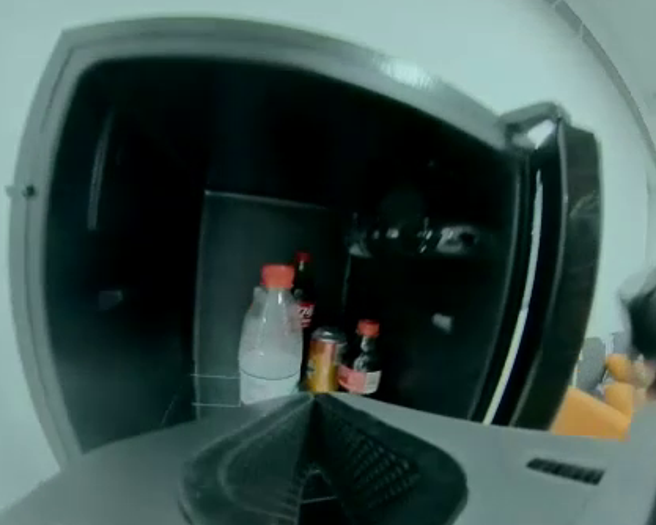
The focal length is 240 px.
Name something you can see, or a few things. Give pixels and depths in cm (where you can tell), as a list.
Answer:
- clear red-capped plastic bottle (271,340)
- dark shapes (419,236)
- orange can (324,360): 32.3 cm

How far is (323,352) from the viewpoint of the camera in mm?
324

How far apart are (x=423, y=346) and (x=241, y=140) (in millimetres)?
283

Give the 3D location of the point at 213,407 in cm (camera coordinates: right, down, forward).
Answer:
(-21.7, 27.4, 37.1)

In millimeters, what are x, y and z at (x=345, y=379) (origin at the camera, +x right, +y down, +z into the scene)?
(25, 163, 307)

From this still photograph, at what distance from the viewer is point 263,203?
1.267 feet

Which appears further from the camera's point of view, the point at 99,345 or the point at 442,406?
the point at 442,406

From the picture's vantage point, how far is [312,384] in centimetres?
33.1

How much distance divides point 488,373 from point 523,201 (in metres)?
0.157

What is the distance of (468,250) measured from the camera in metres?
0.203

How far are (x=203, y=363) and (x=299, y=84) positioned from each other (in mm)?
444

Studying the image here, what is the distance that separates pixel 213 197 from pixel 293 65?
0.299m

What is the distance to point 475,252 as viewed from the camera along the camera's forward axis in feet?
0.649

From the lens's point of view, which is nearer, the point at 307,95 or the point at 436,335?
the point at 307,95

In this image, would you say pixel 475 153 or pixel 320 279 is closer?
pixel 475 153

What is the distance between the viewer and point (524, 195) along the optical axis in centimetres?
16.9

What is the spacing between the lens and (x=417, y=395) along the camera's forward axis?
0.251 metres

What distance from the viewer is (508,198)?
0.571ft
